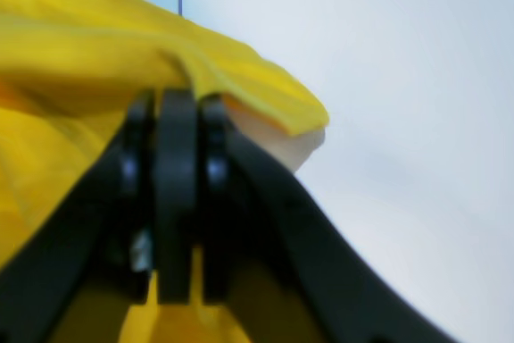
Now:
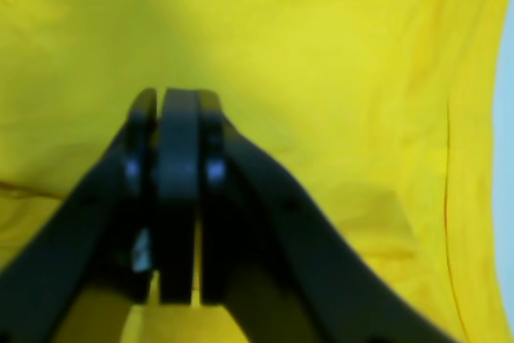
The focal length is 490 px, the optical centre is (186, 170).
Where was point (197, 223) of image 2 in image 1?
on the gripper
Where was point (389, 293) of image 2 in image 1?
on the gripper
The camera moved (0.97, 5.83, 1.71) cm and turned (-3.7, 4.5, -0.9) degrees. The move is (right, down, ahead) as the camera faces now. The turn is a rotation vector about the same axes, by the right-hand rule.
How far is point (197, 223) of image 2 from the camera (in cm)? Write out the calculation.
Same point in image 1: it moves with the camera, so can't triangulate
Depth by eye ≈ 9.3 cm
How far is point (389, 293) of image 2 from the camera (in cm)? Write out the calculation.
Same point in image 1: it moves with the camera, so can't triangulate
Depth by eye ≈ 6.6 cm
